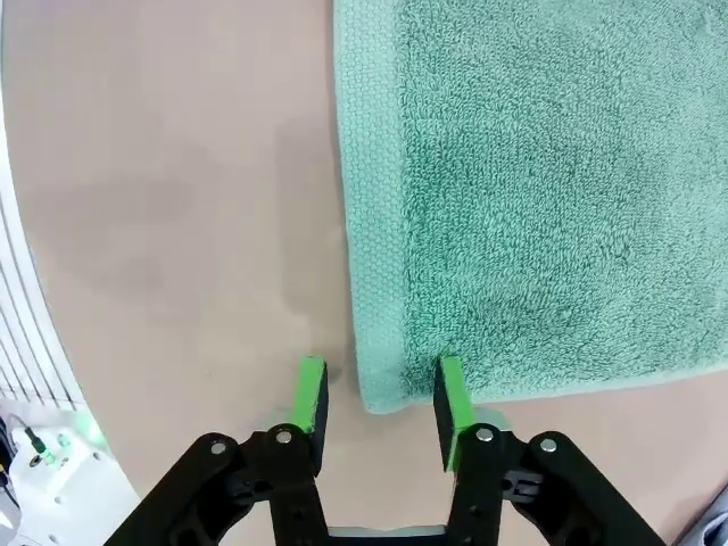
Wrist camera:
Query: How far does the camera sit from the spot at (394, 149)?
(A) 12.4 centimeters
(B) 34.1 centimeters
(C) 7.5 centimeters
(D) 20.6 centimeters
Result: A
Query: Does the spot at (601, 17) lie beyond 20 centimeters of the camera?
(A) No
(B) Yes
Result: A
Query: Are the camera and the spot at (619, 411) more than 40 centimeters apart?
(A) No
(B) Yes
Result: A
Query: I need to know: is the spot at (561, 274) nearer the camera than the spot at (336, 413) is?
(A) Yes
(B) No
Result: A
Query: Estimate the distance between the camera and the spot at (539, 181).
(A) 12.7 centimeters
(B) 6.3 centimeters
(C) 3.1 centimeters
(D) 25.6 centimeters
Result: A
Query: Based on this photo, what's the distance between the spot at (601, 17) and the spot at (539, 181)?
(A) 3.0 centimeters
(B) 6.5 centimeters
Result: B
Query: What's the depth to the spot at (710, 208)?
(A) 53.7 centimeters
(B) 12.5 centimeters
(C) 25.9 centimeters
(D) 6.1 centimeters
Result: B
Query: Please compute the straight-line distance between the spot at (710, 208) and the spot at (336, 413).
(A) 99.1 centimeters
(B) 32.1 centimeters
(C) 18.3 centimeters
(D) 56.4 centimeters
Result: C
